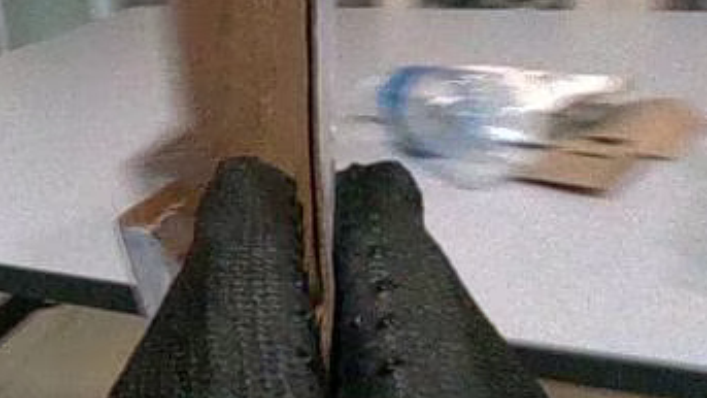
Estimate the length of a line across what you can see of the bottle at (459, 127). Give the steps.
True size ≈ 6.9 cm
Opposite edges: (383, 119), (506, 132)
Apparent size = sqrt((506 - 383)^2 + (132 - 119)^2) = 124 px
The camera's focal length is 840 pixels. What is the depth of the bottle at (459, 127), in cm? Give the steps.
Distance = focal length * true size / apparent size = 840 * 6.9 / 124 = 46.7 cm
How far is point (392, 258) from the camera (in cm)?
7.5
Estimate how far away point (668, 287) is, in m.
0.332
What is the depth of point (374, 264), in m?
0.075
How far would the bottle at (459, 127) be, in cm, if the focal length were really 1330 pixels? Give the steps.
Distance = focal length * true size / apparent size = 1330 * 6.9 / 124 = 74.0 cm
